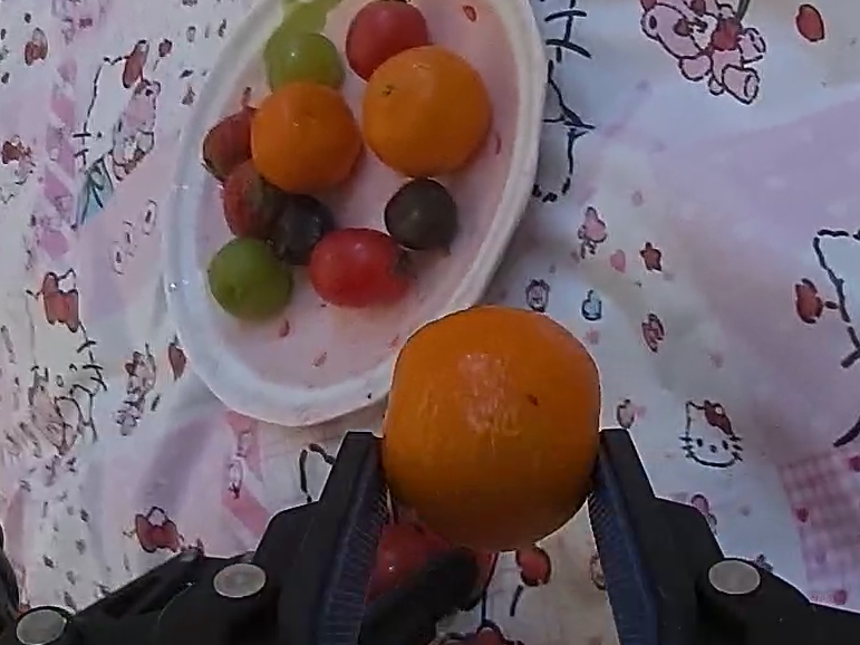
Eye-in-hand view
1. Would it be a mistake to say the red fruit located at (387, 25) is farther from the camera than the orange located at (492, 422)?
no
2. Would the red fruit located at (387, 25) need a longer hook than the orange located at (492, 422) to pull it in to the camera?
yes
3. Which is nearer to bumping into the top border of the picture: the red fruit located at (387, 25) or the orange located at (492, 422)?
the red fruit
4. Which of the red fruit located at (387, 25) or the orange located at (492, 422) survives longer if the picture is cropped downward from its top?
the orange
